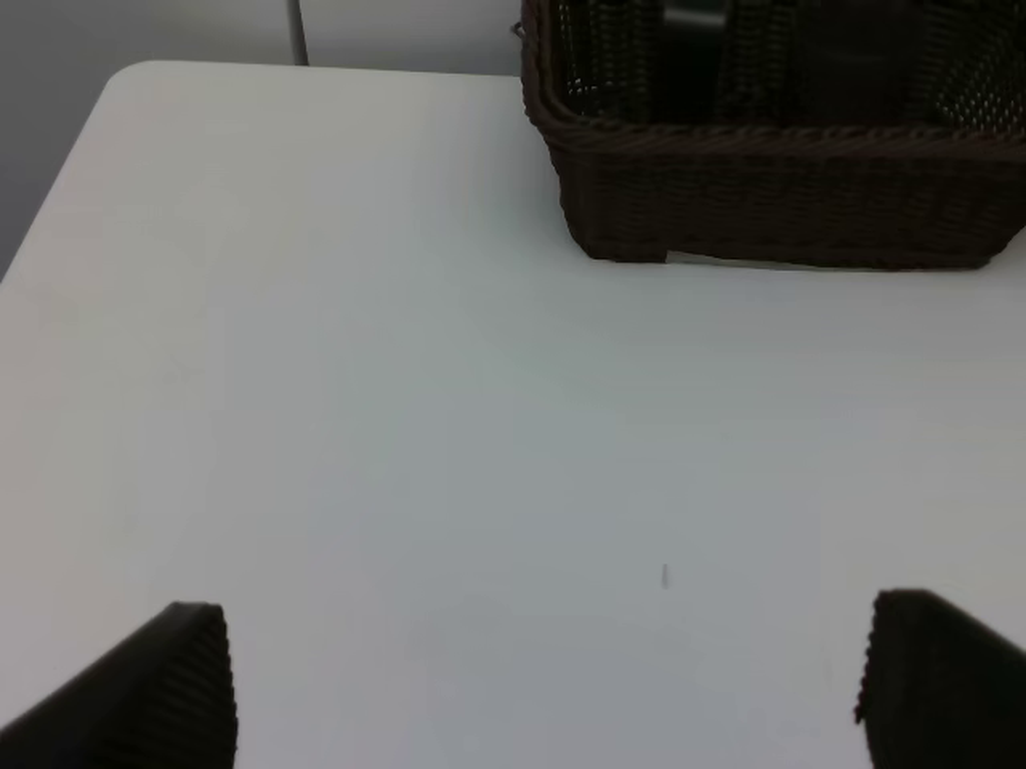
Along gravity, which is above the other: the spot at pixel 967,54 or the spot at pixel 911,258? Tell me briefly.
The spot at pixel 967,54 is higher.
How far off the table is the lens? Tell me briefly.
It's 372 millimetres up.
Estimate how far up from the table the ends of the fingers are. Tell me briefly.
The tips are 258 millimetres up.
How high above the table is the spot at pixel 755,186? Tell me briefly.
Its height is 67 millimetres.
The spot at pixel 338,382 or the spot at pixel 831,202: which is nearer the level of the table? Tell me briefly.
It's the spot at pixel 338,382.
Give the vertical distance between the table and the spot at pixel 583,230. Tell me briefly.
Its height is 22 millimetres.
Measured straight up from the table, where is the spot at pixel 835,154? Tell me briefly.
Its height is 95 millimetres.
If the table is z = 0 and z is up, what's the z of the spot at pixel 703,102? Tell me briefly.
Its height is 62 millimetres.
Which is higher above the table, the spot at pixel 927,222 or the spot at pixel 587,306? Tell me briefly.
It's the spot at pixel 927,222.
